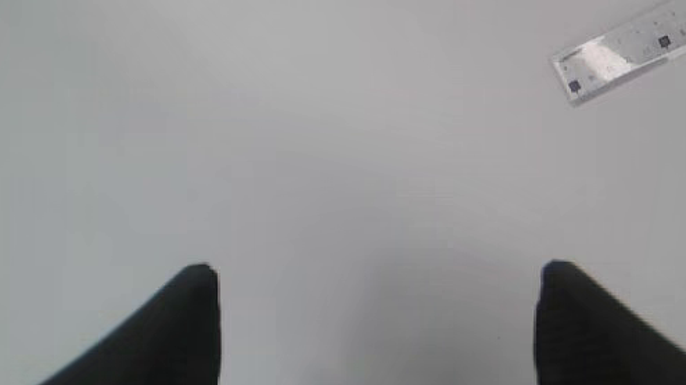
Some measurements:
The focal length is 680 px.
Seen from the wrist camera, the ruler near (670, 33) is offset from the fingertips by 6.0 inches right.
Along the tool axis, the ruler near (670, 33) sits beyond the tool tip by 9.7 inches.
